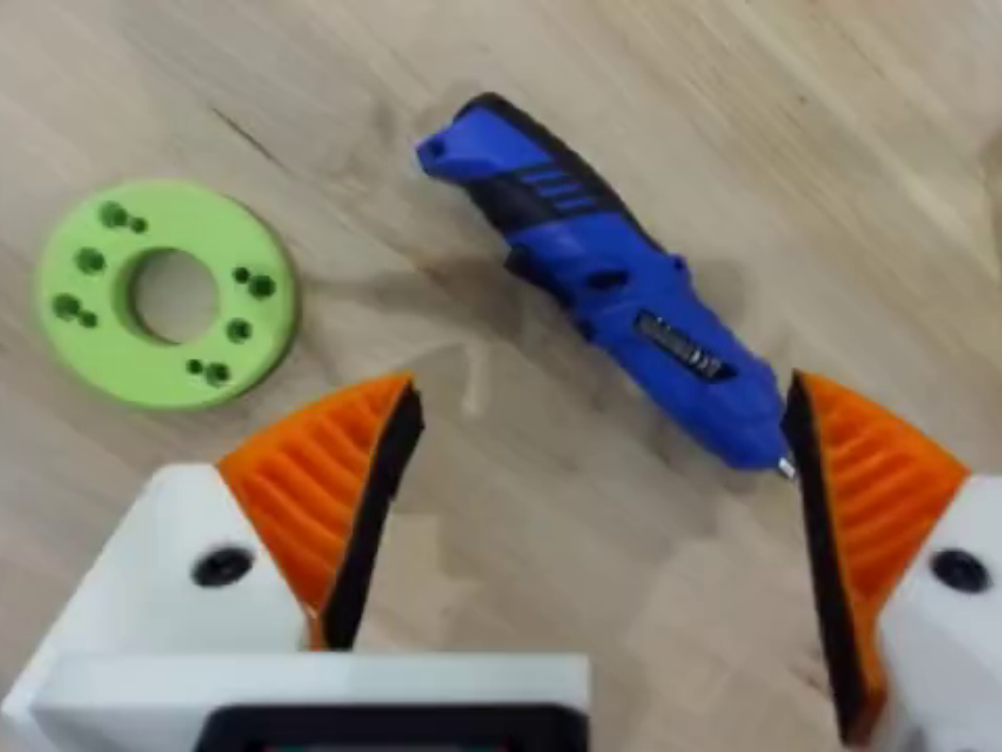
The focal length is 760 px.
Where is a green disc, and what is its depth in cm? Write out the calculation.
Position in the image: (149, 218)
Edge pixels: (165, 182), (165, 408)
Apparent size = 408 − 182 = 226 px
True size ≈ 8.7 cm
Distance from the camera = focal length × true size ÷ apparent size = 760 × 8.7 ÷ 226 = 29.3 cm
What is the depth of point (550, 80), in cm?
34.0
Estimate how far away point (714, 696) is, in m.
0.381
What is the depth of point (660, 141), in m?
0.353
